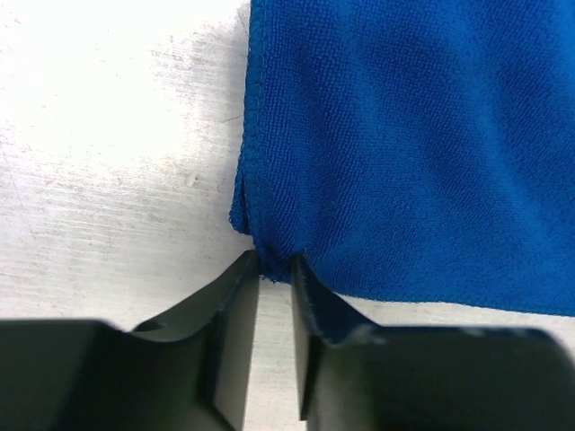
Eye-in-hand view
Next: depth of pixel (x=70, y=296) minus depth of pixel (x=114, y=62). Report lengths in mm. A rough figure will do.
39mm

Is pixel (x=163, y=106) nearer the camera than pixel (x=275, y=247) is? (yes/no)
yes

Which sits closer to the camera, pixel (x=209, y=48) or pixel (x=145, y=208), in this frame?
pixel (x=209, y=48)

